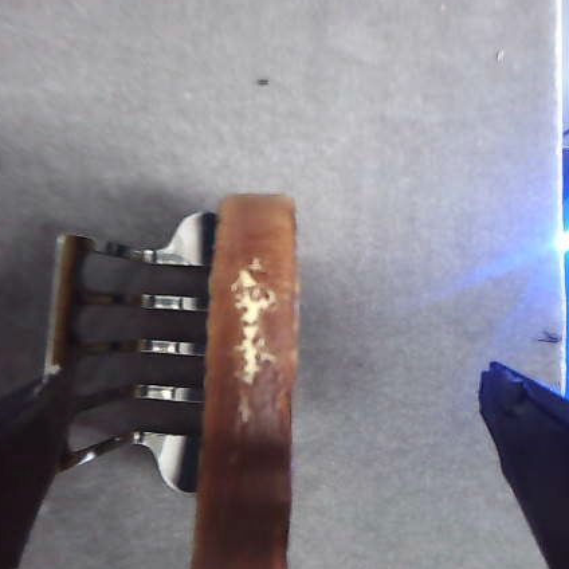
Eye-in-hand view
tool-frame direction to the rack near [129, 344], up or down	down
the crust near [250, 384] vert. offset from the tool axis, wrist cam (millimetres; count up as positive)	+9
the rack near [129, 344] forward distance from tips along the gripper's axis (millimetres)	116
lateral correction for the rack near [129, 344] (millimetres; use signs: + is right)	-64
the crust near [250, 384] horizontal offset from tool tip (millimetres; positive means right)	-6
